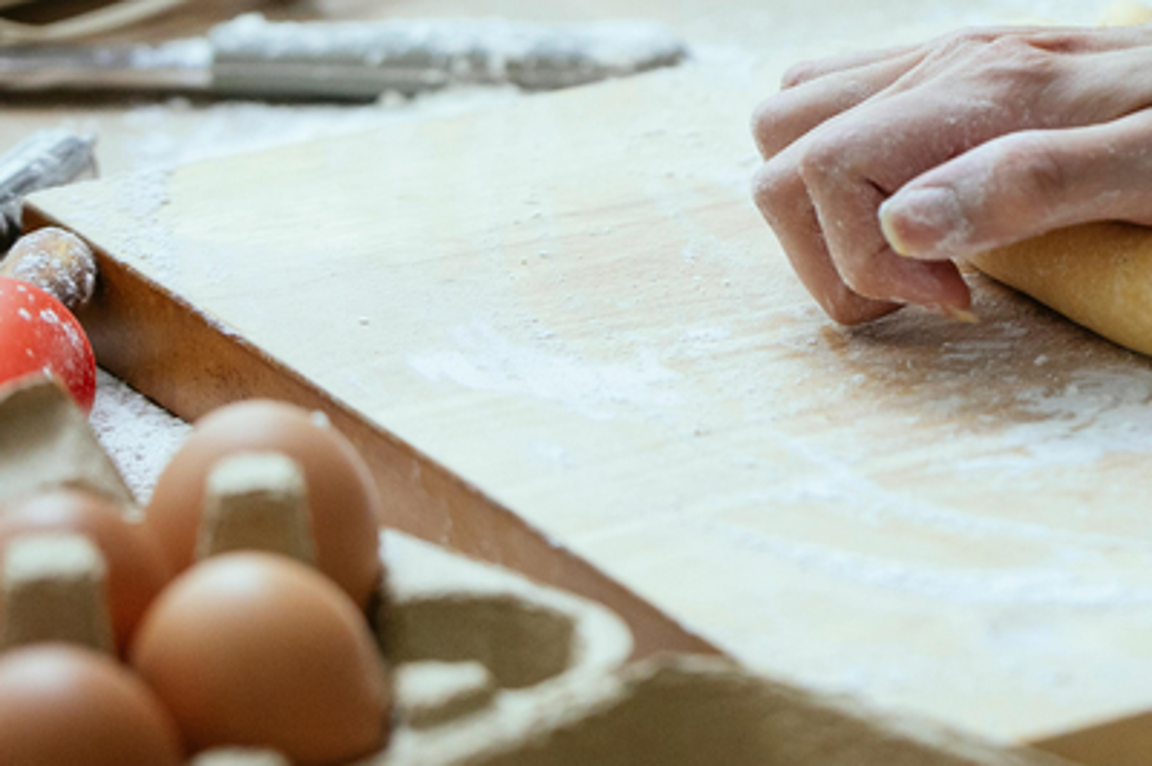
width across the brown egg at pixel (x=324, y=488) (cm) = 4.1
